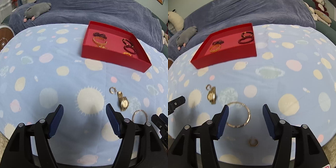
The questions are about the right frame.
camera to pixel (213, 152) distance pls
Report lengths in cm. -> 3.8 centimetres or so.
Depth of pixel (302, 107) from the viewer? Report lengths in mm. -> The depth is 138 millimetres.
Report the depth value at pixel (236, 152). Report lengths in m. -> I'd estimate 0.111 metres.
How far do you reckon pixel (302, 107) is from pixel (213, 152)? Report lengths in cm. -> I get 16.7 centimetres.
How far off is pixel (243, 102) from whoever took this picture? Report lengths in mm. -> Depth: 167 millimetres.
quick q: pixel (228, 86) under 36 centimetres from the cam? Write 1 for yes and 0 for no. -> 1
